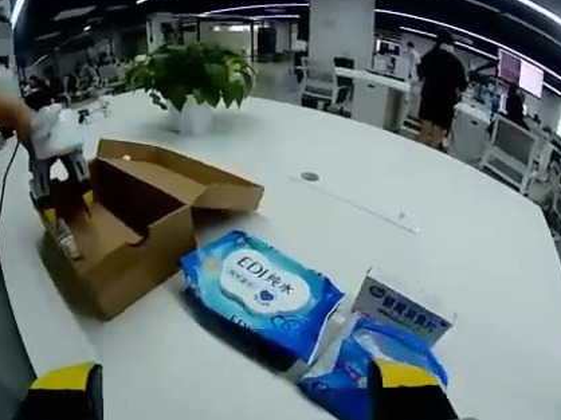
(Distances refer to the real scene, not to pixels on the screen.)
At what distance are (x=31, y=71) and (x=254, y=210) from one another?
6.935 metres

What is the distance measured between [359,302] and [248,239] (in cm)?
16.2

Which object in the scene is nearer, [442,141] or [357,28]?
[442,141]

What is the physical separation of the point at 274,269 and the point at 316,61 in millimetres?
3433

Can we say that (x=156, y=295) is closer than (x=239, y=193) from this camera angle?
Yes

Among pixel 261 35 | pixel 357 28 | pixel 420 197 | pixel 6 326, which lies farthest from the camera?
pixel 261 35

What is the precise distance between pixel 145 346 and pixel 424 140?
2.867 m

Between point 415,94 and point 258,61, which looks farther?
point 258,61

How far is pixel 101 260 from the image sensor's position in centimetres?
24.5

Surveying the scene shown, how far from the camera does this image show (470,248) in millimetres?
457

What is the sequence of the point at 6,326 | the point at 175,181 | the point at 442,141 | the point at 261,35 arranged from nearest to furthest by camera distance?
the point at 6,326
the point at 175,181
the point at 442,141
the point at 261,35

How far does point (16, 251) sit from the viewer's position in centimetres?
34.5

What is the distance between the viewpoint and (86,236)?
394mm

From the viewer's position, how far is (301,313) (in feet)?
0.907

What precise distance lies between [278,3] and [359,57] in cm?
204.0

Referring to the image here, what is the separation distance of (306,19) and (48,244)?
6101mm

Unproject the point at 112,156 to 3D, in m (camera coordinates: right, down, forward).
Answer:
(-0.335, -0.119, 0.494)

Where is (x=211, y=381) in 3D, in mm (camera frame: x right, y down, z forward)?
(-64, 169, 236)

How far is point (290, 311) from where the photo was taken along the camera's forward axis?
10.87 inches

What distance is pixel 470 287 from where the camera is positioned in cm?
37.4

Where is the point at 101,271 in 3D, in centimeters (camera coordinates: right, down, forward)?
(-18.7, 6.2, 24.9)

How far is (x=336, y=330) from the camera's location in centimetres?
30.2

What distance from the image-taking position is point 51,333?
0.785 feet
